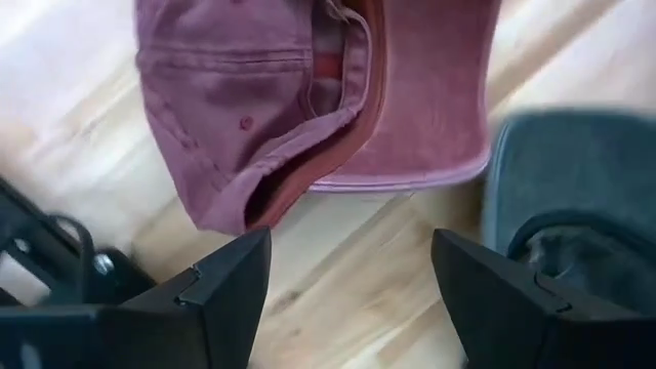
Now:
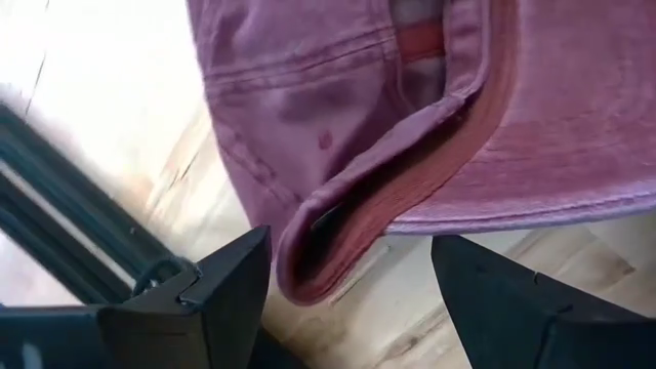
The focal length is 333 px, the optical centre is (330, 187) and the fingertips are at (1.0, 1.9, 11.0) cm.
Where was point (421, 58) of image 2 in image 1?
[326, 78]
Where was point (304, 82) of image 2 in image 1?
[238, 73]
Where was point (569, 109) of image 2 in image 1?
[408, 129]
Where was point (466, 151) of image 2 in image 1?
[354, 146]
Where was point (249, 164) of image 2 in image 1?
[176, 131]
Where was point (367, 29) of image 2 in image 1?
[296, 47]
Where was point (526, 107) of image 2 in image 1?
[386, 125]
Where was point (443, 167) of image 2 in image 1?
[341, 154]
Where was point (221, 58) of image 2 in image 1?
[161, 33]
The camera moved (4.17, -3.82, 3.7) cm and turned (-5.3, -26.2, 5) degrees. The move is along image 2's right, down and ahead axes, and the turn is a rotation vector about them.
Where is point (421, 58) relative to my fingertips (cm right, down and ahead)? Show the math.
In image 1: (326, 78)
Lens distortion: small
Corrected for the turn = (326, 78) rotated by (5.3, 26.2, -5) degrees = (479, 23)
Parallax in x = 479 - 421 = 58 px
Pixels from centre = 479 - 330 = 149 px
Depth = (focal length * move right - pixels from centre * move ahead) / parallax = (333 * 4.17 - 149 * 3.7) / 58 = (1388.61 - 551.3) / 58 = 837.31 / 58 = 14.4 cm
Right of the camera = (x - centre x) * depth / focal length = (421 - 330) * 14.4 / 333 = 3.9 cm
Down from the camera = (y - centre y) * depth / focal length = (58 - 187) * 14.4 / 333 = -5.6 cm
From the fingertips = (right, down, depth) - fingertips = (3.9, -5.6, 14.4) - (1.0, 1.9, 11.0) = (2.9, -7.5, 3.4) cm
Would the fingertips close on that exact spot? no
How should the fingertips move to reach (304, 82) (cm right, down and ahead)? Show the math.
In image 1: (238, 73)
Lens distortion: small
Corrected for the turn = (238, 73) rotated by (5.3, 26.2, -5) degrees = (382, 42)
Parallax in x = 382 - 304 = 78 px
Pixels from centre = 382 - 330 = 52 px
Depth = (focal length * move right - pixels from centre * move ahead) / parallax = (333 * 4.17 - 52 * 3.7) / 78 = (1388.61 - 192.4) / 78 = 1196.21 / 78 = 15.3 cm
Right of the camera = (x - centre x) * depth / focal length = (304 - 330) * 15.3 / 333 = -1.2 cm
Down from the camera = (y - centre y) * depth / focal length = (82 - 187) * 15.3 / 333 = -4.8 cm
From the fingertips = (right, down, depth) - fingertips = (-1.2, -4.8, 15.3) - (1.0, 1.9, 11.0) = (-2.2, -6.7, 4.3) cm
Would the fingertips close on that exact spot? no
